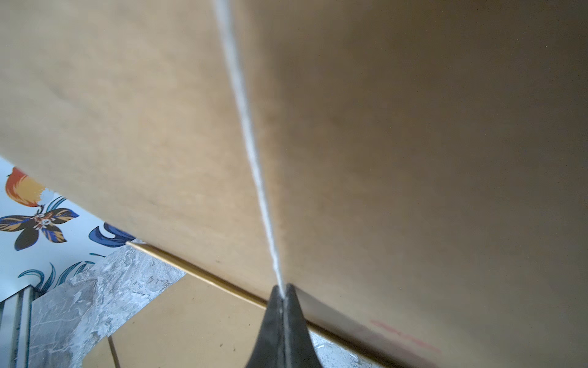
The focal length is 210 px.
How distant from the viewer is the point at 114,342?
14.02 inches

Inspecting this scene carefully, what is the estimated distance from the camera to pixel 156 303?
1.322ft

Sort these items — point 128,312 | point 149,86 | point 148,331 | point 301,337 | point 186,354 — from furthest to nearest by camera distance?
point 128,312 → point 148,331 → point 186,354 → point 301,337 → point 149,86

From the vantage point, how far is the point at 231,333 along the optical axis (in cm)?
34.4

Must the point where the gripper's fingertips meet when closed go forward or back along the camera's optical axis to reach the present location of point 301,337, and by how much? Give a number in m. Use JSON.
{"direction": "back", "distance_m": 0.031}

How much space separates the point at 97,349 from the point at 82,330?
7.2 cm

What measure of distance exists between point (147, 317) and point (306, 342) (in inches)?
17.99

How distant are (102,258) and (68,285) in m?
0.104

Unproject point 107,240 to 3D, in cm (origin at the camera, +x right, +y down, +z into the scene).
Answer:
(-49.1, 15.6, 57.0)

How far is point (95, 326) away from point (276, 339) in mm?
523

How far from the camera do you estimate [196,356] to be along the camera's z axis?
32.4 centimetres

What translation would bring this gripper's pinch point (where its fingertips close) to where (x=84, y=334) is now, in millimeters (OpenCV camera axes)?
(-370, 214, 282)

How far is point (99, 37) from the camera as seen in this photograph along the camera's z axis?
37mm

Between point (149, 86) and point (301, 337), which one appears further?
point (301, 337)

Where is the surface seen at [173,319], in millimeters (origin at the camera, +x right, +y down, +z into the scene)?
(-203, 237, 375)

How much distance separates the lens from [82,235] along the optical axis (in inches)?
20.71

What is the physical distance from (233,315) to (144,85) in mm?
412

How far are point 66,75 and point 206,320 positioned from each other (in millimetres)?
420

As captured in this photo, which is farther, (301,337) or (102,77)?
(301,337)

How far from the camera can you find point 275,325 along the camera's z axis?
6.9cm

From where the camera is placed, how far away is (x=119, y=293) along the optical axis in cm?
43.6

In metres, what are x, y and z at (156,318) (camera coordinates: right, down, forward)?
(-0.238, 0.238, 0.380)

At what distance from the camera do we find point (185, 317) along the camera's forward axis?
37.4cm

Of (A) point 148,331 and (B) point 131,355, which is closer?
(B) point 131,355

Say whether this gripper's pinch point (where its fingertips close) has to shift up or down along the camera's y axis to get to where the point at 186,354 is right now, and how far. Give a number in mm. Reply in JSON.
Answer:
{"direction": "down", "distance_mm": 209}

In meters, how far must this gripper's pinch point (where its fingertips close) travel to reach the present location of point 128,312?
0.472

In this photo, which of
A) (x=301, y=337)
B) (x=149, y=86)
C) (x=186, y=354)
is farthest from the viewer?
(x=186, y=354)
